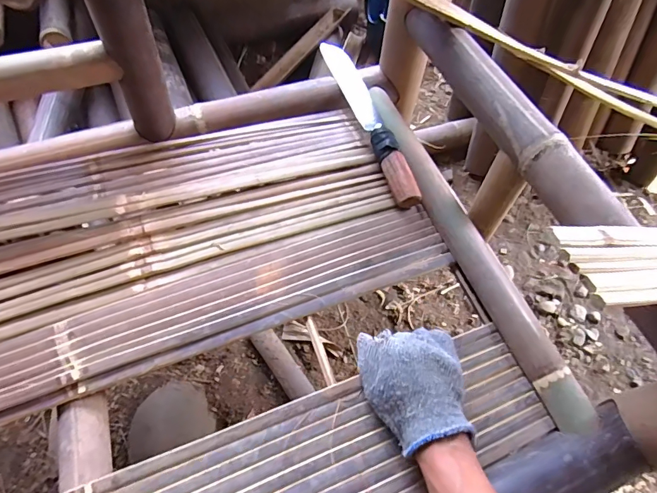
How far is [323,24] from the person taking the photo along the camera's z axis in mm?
1189

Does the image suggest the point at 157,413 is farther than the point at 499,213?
Yes

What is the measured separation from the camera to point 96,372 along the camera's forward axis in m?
0.444

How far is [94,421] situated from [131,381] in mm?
349

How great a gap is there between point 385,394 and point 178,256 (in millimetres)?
298

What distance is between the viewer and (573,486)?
409 mm

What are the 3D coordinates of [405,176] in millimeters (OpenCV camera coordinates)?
(109, -99, 598)

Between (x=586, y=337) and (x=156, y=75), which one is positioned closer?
(x=156, y=75)

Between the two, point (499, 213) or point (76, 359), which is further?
point (499, 213)

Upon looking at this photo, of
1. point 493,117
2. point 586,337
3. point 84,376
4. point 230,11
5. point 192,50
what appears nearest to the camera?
point 84,376

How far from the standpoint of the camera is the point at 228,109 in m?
0.665

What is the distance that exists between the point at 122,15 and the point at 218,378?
1.922 feet

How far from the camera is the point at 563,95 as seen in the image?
836mm

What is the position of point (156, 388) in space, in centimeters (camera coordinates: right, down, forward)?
(-30.9, 25.5, 76.0)

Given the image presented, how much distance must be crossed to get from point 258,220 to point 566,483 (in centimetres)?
44.6

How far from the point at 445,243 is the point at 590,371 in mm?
470

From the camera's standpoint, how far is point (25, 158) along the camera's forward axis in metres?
0.593

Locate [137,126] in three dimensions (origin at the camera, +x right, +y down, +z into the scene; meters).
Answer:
(-0.283, -0.177, 0.627)

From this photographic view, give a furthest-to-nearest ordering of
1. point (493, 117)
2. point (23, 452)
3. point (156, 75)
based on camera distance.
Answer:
point (23, 452), point (156, 75), point (493, 117)

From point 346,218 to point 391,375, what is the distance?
0.238 metres

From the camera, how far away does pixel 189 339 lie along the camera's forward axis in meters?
0.471

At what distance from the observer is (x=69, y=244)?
0.531m

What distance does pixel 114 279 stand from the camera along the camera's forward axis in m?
0.504
